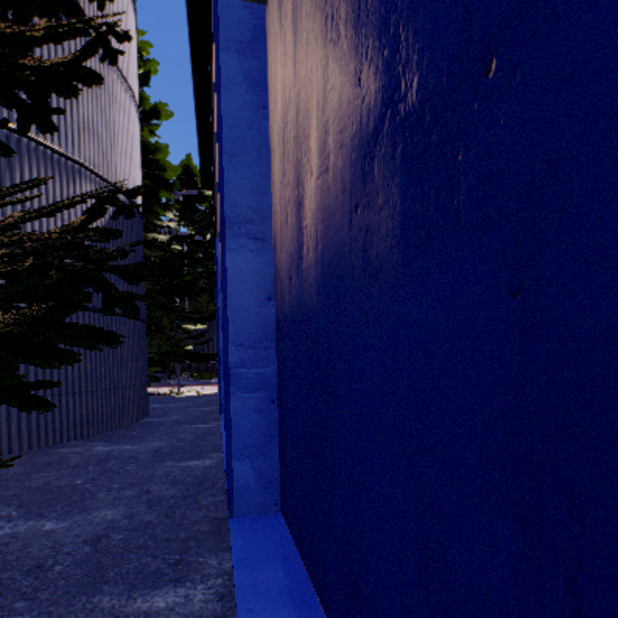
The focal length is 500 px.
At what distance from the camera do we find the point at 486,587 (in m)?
1.03

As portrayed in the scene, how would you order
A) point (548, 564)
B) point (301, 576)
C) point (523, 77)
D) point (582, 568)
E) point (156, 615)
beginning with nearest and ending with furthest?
point (582, 568)
point (548, 564)
point (523, 77)
point (156, 615)
point (301, 576)

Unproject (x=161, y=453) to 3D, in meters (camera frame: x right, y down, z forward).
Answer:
(-2.51, 2.56, 8.87)

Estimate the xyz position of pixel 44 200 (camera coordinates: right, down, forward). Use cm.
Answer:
(-503, -201, 1092)

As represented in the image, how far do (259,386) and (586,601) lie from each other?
14.4ft

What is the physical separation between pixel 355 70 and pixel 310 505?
2540mm

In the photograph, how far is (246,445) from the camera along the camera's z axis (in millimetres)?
4915

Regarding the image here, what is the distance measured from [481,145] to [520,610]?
997 mm

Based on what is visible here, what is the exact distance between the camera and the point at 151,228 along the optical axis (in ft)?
75.4

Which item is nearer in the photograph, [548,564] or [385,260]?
[548,564]

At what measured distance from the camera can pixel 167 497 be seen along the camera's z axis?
5941 millimetres

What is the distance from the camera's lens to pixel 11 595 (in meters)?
3.58

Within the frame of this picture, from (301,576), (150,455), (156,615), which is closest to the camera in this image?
(156,615)

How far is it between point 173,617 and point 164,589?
448mm

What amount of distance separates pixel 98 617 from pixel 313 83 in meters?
3.49

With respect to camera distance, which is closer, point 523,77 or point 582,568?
point 582,568

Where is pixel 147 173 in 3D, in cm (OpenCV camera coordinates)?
(-625, -522, 2191)

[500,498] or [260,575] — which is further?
[260,575]

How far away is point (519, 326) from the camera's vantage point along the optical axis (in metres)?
0.94

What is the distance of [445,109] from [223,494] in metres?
5.54

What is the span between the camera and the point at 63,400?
35.4 ft

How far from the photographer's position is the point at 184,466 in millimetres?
7694

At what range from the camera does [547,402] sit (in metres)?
0.85
